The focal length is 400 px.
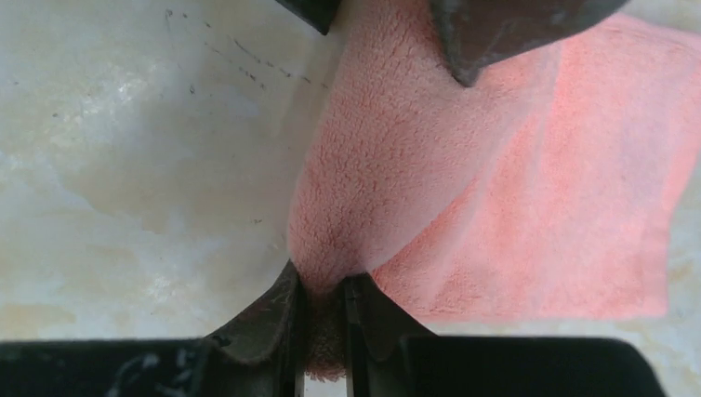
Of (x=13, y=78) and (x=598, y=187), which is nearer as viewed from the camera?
(x=13, y=78)

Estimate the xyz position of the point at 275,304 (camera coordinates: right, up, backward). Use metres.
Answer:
(-0.018, -0.025, -0.094)

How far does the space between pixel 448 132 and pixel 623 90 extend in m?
0.086

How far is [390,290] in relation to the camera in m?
0.150

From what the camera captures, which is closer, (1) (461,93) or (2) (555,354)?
(2) (555,354)

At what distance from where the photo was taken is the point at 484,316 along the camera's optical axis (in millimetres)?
174

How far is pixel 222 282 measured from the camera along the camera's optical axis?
14.5 centimetres

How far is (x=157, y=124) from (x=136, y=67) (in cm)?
1.7

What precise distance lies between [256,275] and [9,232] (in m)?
0.077

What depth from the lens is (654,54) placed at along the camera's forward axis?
159 mm

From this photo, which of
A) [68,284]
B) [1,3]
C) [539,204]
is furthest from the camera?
[539,204]

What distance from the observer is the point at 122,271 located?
132mm

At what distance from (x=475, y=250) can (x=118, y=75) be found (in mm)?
138

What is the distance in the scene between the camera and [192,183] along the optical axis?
0.130m

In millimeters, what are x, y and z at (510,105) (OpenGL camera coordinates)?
(55, 32, -139)

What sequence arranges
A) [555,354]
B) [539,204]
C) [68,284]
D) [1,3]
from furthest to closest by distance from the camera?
[539,204]
[68,284]
[1,3]
[555,354]

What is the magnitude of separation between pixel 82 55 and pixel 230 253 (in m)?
0.075

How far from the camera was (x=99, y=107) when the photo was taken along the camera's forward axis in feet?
0.372

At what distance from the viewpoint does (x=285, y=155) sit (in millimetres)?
137

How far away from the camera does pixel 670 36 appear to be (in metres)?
0.161

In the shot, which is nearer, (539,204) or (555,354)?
(555,354)

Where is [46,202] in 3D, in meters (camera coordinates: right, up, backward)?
(-0.091, -0.001, -0.117)

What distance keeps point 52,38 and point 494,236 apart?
0.160 metres
